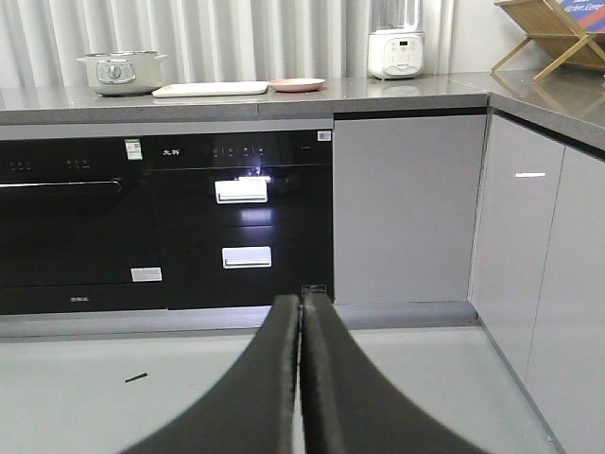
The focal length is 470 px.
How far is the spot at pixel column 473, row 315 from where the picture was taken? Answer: Roughly 1.691 metres from the viewpoint.
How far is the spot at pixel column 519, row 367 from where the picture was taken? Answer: Roughly 1.271 metres from the viewpoint.
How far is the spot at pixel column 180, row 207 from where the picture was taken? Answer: Roughly 1.513 metres from the viewpoint.
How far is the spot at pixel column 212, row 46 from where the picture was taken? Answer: Roughly 1.892 metres from the viewpoint.
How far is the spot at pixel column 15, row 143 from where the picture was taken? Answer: Roughly 1.425 metres from the viewpoint.
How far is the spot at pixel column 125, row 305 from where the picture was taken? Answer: Roughly 1.653 metres from the viewpoint.
